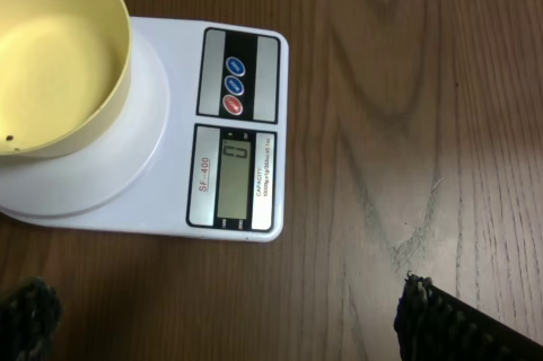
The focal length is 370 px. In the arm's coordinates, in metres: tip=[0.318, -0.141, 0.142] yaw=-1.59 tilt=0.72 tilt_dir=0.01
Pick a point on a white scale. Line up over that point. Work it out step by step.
White scale: at (178, 176)
Where the gripper would land: (234, 283)
Gap right in the image ≈ -0.036 m
Gap up in the image ≈ 0.066 m
Image right, in the arm's axes = (cos(yaw), sin(yaw)) = (cos(-1.59), sin(-1.59)) = (-0.019, -1.000)
Image up, in the arm's axes = (-sin(yaw), cos(yaw)) = (1.000, -0.019)
Move = gap right × image right + gap up × image up = -0.036 × (-0.019, -1.000) + 0.066 × (1.000, -0.019) = (0.067, 0.035) m
Target = tip + move = (0.318, -0.141) + (0.067, 0.035) = (0.385, -0.106) m
Distance to move = √(0.067² + 0.035²) = 0.076 m
Lined up before the move (within 0.02 m)? 0.076 ≥ 0.02, so no
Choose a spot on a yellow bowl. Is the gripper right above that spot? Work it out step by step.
Yellow bowl: at (14, 47)
Where the gripper would land: (234, 283)
Gap right in the image ≈ -0.139 m
Gap up in the image ≈ 0.142 m
Image right, in the arm's axes = (cos(yaw), sin(yaw)) = (cos(-1.59), sin(-1.59)) = (-0.019, -1.000)
Image up, in the arm's axes = (-sin(yaw), cos(yaw)) = (1.000, -0.019)
Move = gap right × image right + gap up × image up = -0.139 × (-0.019, -1.000) + 0.142 × (1.000, -0.019) = (0.145, 0.136) m
Target = tip + move = (0.318, -0.141) + (0.145, 0.136) = (0.463, -0.005) m
Distance to move = √(0.145² + 0.136²) = 0.199 m
Lined up (within 0.02 m)? 0.199 ≥ 0.02, so no
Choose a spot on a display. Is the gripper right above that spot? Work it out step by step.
Display: at (234, 185)
Where the gripper would land: (234, 283)
Gap right in the image ≈ 0.000 m
Gap up in the image ≈ 0.062 m
Image right, in the arm's axes = (cos(yaw), sin(yaw)) = (cos(-1.59), sin(-1.59)) = (-0.019, -1.000)
Image up, in the arm's axes = (-sin(yaw), cos(yaw)) = (1.000, -0.019)
Move = gap right × image right + gap up × image up = 0.000 × (-0.019, -1.000) + 0.062 × (1.000, -0.019) = (0.062, -0.001) m
Target = tip + move = (0.318, -0.141) + (0.062, -0.001) = (0.380, -0.142) m
Distance to move = √(0.062² + (-0.001)²) = 0.062 m
Lined up (within 0.02 m)? 0.062 ≥ 0.02, so no
